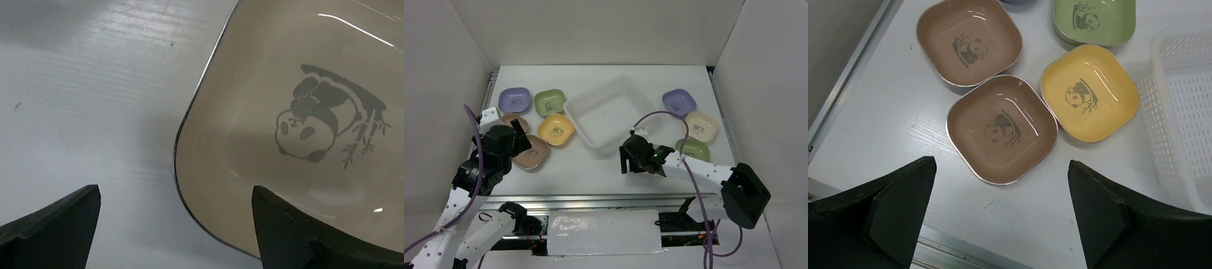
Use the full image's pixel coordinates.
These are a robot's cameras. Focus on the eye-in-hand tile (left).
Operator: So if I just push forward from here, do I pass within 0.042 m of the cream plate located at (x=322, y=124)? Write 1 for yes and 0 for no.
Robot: 0
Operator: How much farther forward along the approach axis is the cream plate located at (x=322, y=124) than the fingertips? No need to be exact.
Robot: 4 cm more.
